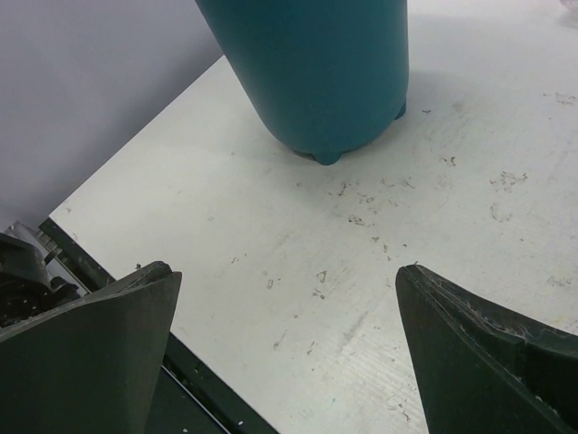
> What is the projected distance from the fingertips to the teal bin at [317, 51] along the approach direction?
29.1 centimeters
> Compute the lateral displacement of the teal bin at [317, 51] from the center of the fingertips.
2.6 centimeters to the right
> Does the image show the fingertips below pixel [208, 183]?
yes
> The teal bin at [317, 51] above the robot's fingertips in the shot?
yes
